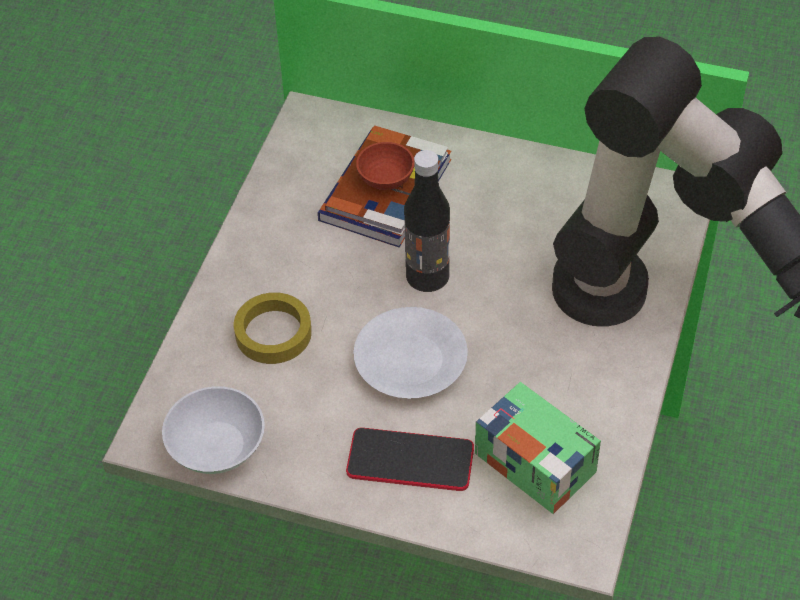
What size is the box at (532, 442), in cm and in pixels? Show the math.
Real span ≈ 14.7 cm
Opposite edges: (489, 409), (584, 483)
Span in pixels = sqrt((584 - 489)^2 + (483 - 409)^2) = 120 px
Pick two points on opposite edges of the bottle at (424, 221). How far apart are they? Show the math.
Real span ≈ 5.9 cm
Opposite edges: (404, 221), (449, 221)
Span in pixels = 449 - 404 = 45 px
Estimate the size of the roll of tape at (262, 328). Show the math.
Real span ≈ 10.2 cm
Opposite edges: (234, 328), (311, 328)
Span in pixels = 311 - 234 = 77 px
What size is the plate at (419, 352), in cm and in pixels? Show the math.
Real span ≈ 14.8 cm
Opposite edges: (354, 352), (467, 352)
Span in pixels = 467 - 354 = 113 px
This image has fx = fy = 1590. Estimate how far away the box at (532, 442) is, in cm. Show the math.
Distance from the camera = focal length * real span / span in pixels = 1590 * 14.7 / 120 = 194.8 cm
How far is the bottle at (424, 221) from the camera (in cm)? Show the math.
Distance from the camera = focal length * real span / span in pixels = 1590 * 5.9 / 45 = 208.5 cm
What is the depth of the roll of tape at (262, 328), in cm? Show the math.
Distance from the camera = focal length * real span / span in pixels = 1590 * 10.2 / 77 = 210.6 cm
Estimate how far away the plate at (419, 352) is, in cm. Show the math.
Distance from the camera = focal length * real span / span in pixels = 1590 * 14.8 / 113 = 208.2 cm
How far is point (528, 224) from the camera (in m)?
2.244
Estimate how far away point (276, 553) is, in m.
2.606
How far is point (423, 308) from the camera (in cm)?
212.7
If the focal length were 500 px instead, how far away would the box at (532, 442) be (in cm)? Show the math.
Distance from the camera = focal length * real span / span in pixels = 500 * 14.7 / 120 = 61.2 cm
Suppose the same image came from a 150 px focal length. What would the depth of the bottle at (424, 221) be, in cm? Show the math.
Distance from the camera = focal length * real span / span in pixels = 150 * 5.9 / 45 = 19.7 cm
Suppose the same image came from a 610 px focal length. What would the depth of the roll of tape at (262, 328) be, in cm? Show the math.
Distance from the camera = focal length * real span / span in pixels = 610 * 10.2 / 77 = 80.8 cm
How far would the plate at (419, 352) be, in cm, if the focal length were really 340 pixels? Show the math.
Distance from the camera = focal length * real span / span in pixels = 340 * 14.8 / 113 = 44.5 cm
